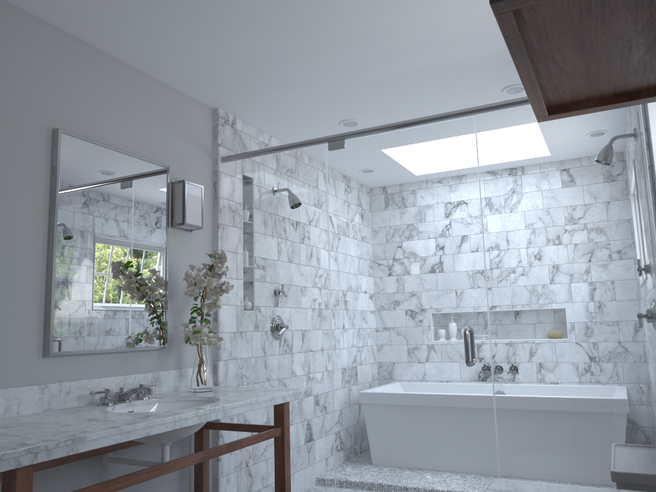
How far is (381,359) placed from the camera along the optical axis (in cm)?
691

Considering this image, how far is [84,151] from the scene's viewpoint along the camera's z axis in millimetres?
2590

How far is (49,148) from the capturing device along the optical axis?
2.45 m

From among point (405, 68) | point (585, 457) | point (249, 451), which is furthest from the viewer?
point (249, 451)

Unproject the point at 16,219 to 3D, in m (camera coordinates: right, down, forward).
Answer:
(-1.25, -0.11, 2.29)

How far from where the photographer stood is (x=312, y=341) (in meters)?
6.30

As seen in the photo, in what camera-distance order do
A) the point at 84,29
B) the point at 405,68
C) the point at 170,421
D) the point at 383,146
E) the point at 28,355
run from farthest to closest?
the point at 383,146 → the point at 405,68 → the point at 84,29 → the point at 28,355 → the point at 170,421

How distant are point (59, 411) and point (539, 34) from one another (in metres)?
2.20

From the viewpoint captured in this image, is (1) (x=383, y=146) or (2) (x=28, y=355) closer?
(2) (x=28, y=355)

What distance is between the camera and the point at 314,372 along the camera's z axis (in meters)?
6.14

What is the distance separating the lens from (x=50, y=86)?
249cm

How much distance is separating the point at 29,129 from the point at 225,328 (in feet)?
13.2

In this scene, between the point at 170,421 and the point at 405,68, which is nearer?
the point at 170,421

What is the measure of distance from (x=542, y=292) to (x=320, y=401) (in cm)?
285

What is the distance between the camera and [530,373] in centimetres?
617

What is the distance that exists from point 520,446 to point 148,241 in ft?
13.2

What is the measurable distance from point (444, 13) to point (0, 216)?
2.04 metres

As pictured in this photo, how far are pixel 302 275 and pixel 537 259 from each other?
2827mm

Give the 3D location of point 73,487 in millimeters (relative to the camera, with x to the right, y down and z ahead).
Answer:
(-1078, 1027, 2411)

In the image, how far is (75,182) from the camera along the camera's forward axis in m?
2.53

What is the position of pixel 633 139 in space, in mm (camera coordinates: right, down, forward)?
(3346, -1162, 6227)

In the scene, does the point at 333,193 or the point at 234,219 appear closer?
the point at 234,219

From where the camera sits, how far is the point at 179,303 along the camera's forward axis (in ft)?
10.1
